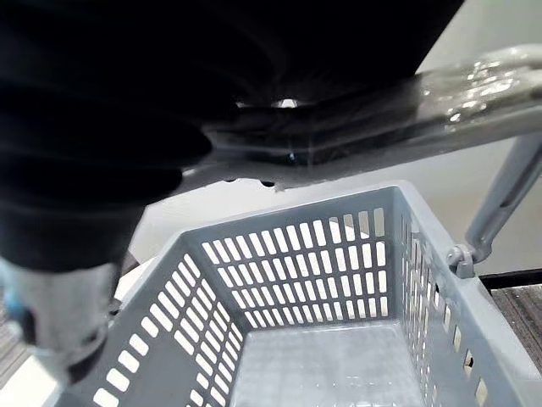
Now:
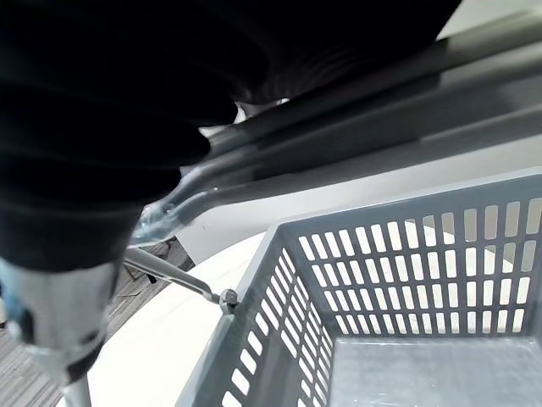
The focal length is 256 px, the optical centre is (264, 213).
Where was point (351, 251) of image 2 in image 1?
[249, 254]
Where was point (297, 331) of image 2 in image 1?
[197, 330]
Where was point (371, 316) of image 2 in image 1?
[274, 310]
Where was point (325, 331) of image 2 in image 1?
[234, 327]
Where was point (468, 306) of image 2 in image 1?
[345, 296]
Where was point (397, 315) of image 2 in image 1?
[294, 308]
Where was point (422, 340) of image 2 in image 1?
[316, 327]
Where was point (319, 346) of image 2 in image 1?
[225, 341]
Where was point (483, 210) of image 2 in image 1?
[342, 218]
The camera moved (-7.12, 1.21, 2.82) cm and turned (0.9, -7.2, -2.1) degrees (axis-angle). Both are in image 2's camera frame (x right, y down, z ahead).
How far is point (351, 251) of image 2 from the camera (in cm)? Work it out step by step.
In image 1: (249, 254)
Lens distortion: small
Without the rotation = (249, 254) rotated by (-0.9, 7.2, 2.1) degrees = (280, 258)
Parallax in x = 280 - 351 = -71 px
Pixels from centre = 280 - 264 = 16 px
Depth = (focal length × move right - pixels from centre × move ahead) / parallax = (256 × (-7.12) - 16 × 2.82) / (-71) = (-1822.72 - 45.12) / (-71) = -1867.84 / (-71) = 26.3 cm
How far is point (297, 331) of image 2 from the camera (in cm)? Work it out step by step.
In image 1: (197, 330)
Lens distortion: small
Without the rotation = (197, 330) rotated by (-0.9, 7.2, 2.1) degrees = (226, 330)
Parallax in x = 226 - 297 = -71 px
Pixels from centre = 226 - 264 = -38 px
Depth = (focal length × move right - pixels from centre × move ahead) / parallax = (256 × (-7.12) - (-38) × 2.82) / (-71) = (-1822.72 - (-107.16)) / (-71) = -1715.56 / (-71) = 24.2 cm
